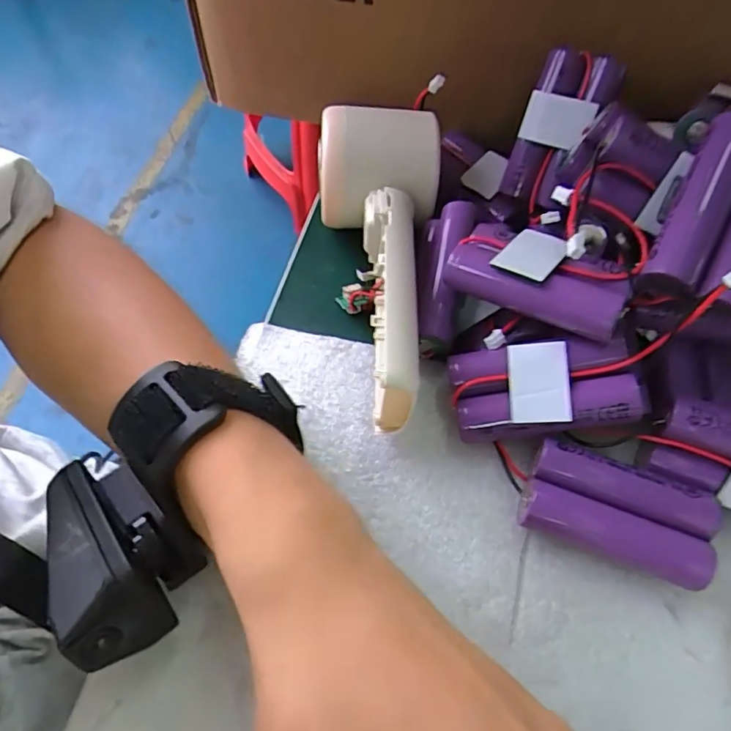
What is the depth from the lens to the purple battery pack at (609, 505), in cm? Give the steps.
Opposite edges: (526, 487), (716, 558)
Actual size parallel to the image plane ≈ 7.5 cm
Apparent size = √((716 - 526)² + (558 - 487)²) = 203 px
Focal length ≈ 540 px
Depth = focal length · actual size / apparent size = 540 · 7.5 / 203 = 20.0 cm
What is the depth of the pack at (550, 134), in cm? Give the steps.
Opposite edges: (594, 56), (526, 218)
Actual size parallel to the image plane ≈ 8.3 cm
Apparent size = √((594 - 526)² + (218 - 56)²) = 176 px
Depth = focal length · actual size / apparent size = 540 · 8.3 / 176 = 25.5 cm
